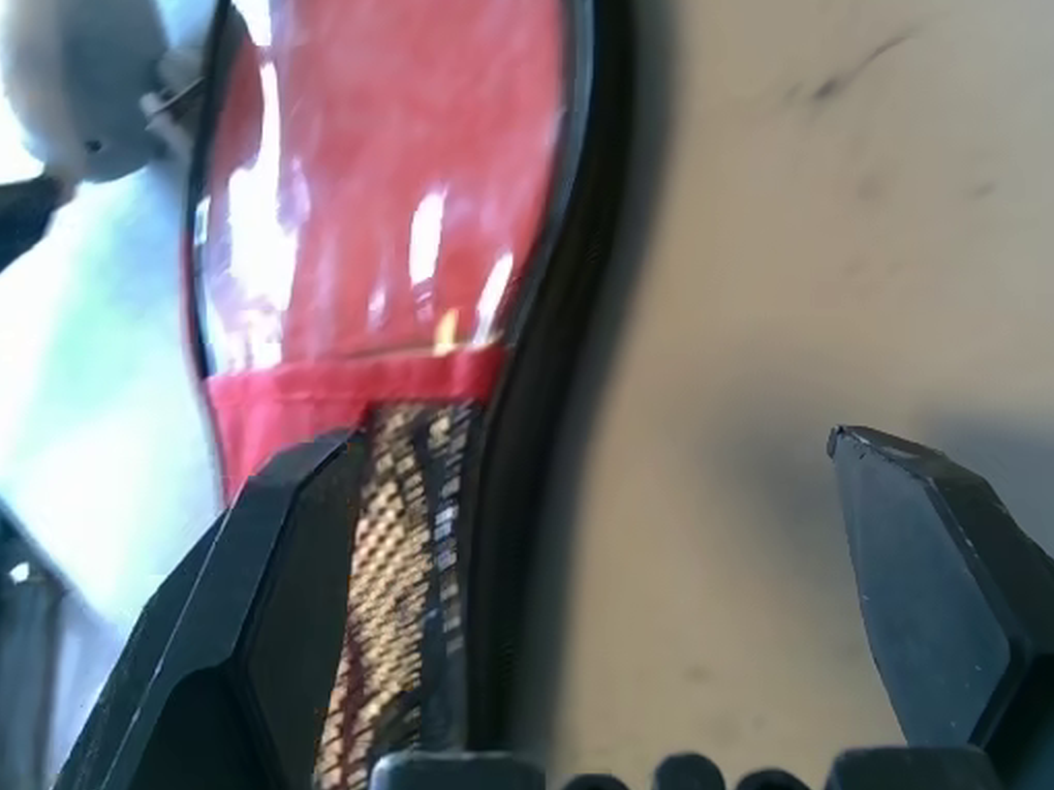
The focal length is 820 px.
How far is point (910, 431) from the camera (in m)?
0.147
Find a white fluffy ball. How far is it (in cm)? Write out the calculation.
Pixel: (83, 48)
Endpoints: (4, 90), (160, 19)
Size in the image = sqrt((160 - 4)^2 + (90 - 19)^2) = 171 px
Actual size ≈ 6.7 cm
Depth = focal length * actual size / size in the image = 820 * 6.7 / 171 = 32.1 cm
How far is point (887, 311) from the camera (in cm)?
15.3
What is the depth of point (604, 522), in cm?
19.3
